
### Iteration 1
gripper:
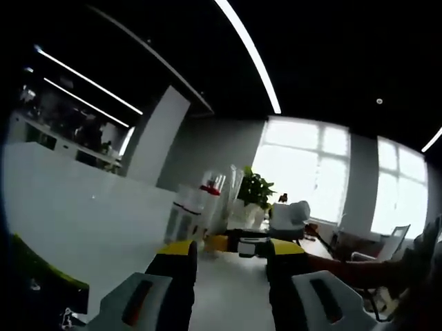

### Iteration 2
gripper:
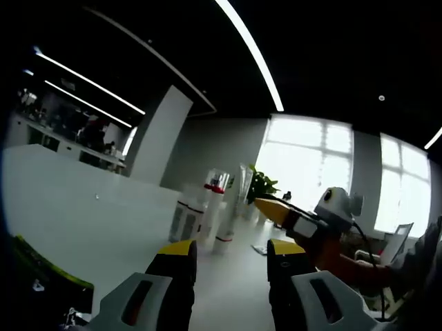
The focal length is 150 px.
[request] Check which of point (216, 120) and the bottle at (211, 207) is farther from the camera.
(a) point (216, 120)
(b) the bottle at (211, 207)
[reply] a
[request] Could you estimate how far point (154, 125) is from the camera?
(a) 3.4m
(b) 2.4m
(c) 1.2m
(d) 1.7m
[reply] b
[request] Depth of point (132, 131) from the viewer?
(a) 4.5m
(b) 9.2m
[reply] a
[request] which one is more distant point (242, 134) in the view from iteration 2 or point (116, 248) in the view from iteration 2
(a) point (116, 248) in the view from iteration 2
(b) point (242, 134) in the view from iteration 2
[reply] b
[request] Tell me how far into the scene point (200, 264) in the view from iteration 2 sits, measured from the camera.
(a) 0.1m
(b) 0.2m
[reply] b
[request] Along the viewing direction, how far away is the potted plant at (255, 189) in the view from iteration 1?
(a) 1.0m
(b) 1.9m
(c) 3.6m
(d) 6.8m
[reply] a
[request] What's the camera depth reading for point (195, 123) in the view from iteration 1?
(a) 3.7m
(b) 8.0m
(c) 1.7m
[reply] a
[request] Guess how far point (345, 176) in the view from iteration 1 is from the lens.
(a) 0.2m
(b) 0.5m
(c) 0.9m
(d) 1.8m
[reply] d
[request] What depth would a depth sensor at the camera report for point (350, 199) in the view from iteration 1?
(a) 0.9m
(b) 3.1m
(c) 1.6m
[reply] c
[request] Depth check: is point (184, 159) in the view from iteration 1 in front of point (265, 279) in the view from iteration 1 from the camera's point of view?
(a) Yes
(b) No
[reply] b
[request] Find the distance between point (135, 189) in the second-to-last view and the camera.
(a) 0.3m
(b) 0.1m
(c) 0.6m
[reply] c
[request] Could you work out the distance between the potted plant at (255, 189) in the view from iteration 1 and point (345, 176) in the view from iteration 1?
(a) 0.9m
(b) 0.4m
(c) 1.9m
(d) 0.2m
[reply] c
